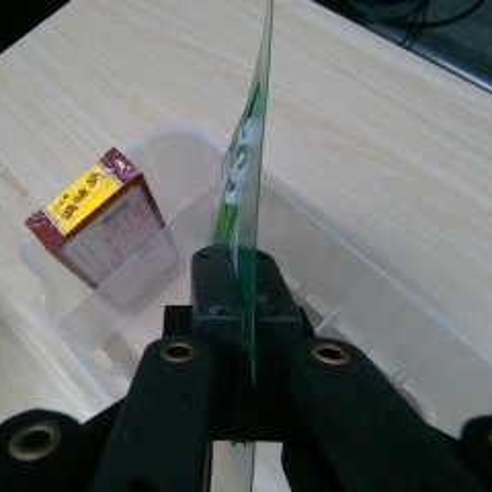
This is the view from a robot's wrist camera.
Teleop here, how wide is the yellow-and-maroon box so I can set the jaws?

Maybe 5.7 cm.

